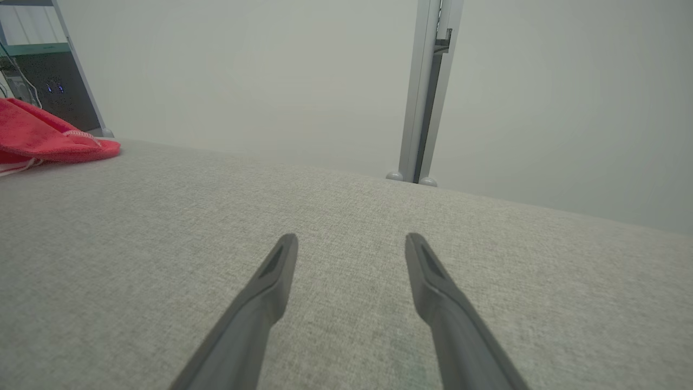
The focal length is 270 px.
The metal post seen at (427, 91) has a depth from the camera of 50 cm.
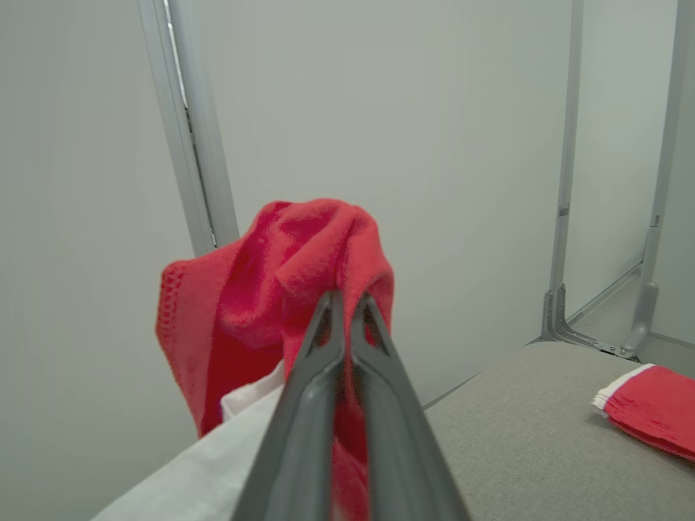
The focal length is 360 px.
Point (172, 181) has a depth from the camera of 50 cm.
